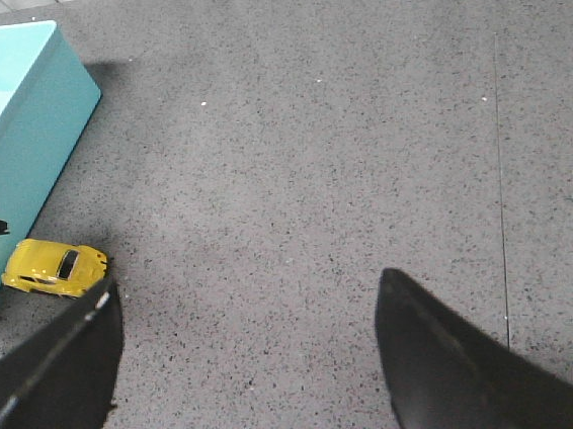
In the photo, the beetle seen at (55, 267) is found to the left of the gripper.
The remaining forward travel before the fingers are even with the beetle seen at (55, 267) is 27.6 cm.
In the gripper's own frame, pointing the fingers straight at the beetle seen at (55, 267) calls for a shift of 16.9 cm to the left and 15.5 cm down.
